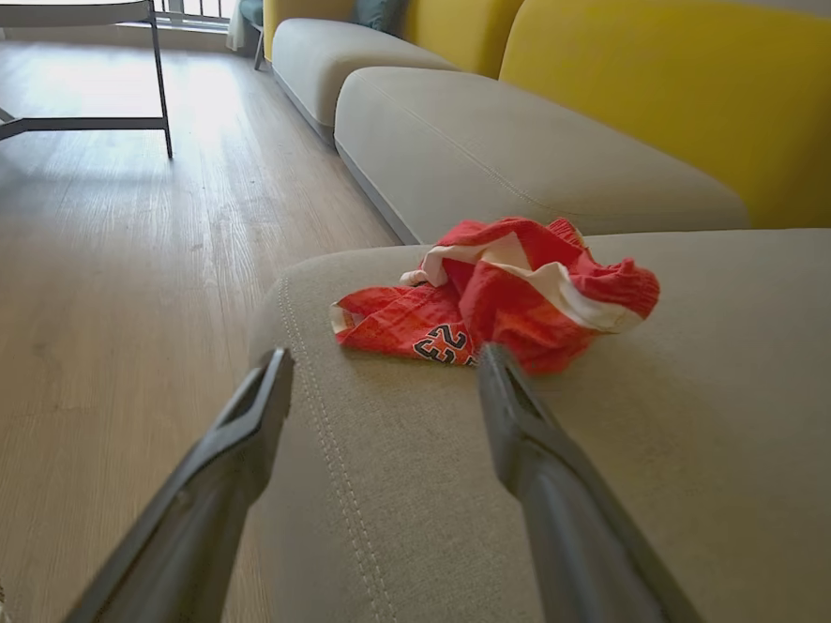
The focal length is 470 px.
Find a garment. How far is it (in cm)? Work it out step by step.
Position in the image: (508, 286)
Edge pixels: (358, 291), (658, 298)
Apparent span = √((658 − 358)² + (298 − 291)²) = 300 px
Real span ≈ 21.0 cm
Depth = focal length × real span / apparent span = 470 × 21.0 / 300 = 32.9 cm
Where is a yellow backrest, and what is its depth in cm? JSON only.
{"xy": [779, 96], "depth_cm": 89.7}
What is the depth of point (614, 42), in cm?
123.1
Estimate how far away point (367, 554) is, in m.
0.25
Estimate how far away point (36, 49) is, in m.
2.69
